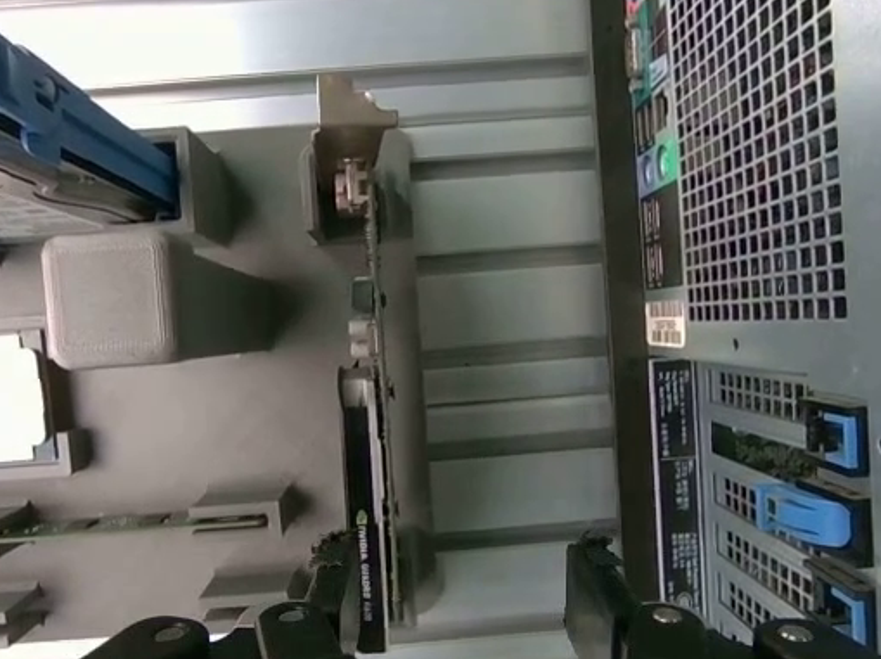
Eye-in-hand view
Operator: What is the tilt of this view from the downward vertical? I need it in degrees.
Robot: 1
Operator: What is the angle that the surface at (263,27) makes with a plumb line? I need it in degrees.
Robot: 90
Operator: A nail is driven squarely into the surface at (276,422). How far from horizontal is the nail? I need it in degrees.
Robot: 88
